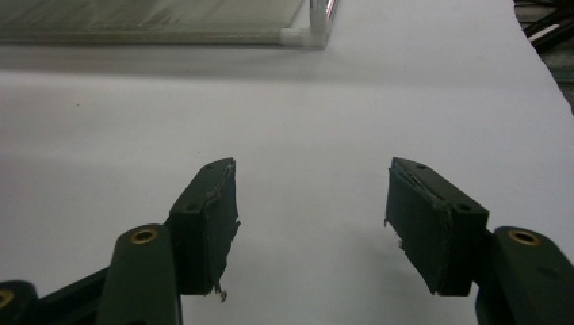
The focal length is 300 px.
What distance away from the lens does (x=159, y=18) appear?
0.277 meters

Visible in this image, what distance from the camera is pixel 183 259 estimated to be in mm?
69

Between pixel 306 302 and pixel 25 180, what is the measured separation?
175mm

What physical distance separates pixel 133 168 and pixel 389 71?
0.167 meters

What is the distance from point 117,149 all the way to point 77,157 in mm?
24

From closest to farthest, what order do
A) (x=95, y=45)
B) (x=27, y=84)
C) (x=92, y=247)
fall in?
1. (x=92, y=247)
2. (x=27, y=84)
3. (x=95, y=45)

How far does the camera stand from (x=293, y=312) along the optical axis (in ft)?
0.362

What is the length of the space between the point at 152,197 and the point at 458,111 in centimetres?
17.0

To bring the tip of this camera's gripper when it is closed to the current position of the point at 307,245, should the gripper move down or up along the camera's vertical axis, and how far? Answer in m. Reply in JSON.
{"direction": "down", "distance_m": 0.029}

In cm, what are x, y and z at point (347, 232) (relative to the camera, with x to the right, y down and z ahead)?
(2.6, 3.0, 12.7)

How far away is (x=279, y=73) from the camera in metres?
0.202

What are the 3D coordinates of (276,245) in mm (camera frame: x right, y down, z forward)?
(-4, 36, 127)

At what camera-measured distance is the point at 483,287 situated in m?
0.066

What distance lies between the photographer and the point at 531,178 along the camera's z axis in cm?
13.2

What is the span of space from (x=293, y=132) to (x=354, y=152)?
0.119 ft

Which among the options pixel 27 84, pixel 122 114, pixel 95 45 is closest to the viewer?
pixel 122 114

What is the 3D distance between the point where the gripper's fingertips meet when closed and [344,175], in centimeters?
3.8

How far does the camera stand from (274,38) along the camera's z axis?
8.55 inches

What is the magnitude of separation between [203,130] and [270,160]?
4.9cm

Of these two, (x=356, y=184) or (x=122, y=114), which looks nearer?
(x=356, y=184)

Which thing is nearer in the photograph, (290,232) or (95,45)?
(290,232)

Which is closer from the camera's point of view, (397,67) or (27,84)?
(397,67)

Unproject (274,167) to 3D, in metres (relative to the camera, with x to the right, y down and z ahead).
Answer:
(-0.006, 0.003, 0.153)

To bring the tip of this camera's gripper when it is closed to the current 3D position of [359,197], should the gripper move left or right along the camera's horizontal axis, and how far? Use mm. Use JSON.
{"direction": "right", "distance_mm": 25}

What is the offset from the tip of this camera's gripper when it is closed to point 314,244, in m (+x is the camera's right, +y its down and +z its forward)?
(0.003, 0.029, 0.013)

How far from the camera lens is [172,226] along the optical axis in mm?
68

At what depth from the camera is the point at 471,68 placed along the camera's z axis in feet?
0.595
